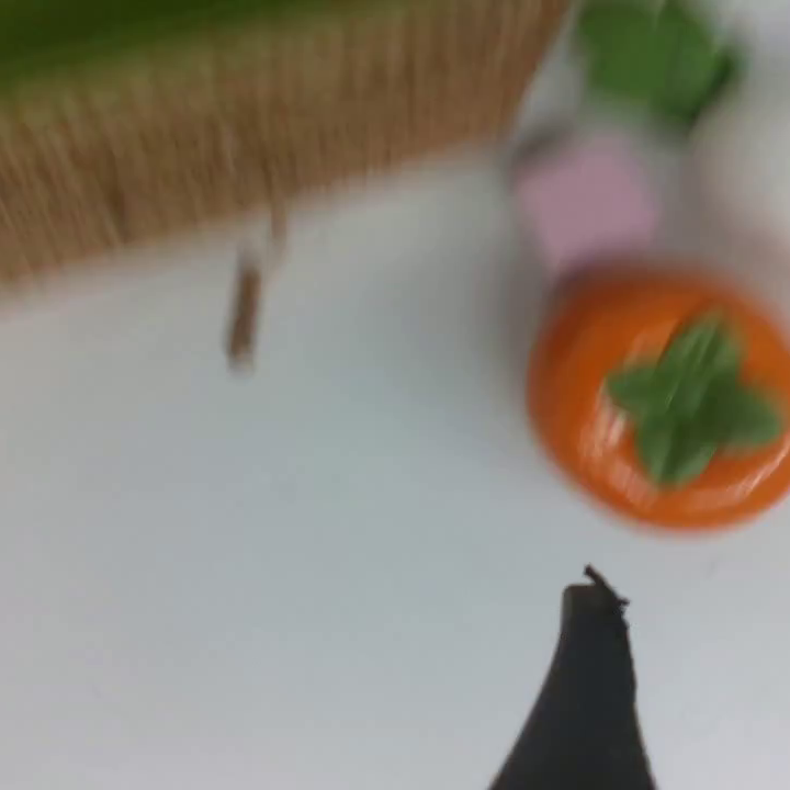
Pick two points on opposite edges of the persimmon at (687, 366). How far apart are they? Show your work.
Physical size ~ 6.8 cm
Edge pixels: (623, 513), (724, 284)
Size in the image = sqrt((724 - 623)**2 + (513 - 284)**2) = 250 px
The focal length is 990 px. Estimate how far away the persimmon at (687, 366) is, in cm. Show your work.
Depth = focal length * physical size / size in the image = 990 * 6.8 / 250 = 26.9 cm
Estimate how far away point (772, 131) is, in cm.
32.2
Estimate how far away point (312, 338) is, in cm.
32.7
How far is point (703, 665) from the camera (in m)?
0.325
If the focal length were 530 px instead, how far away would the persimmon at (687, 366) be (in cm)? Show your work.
Depth = focal length * physical size / size in the image = 530 * 6.8 / 250 = 14.4 cm
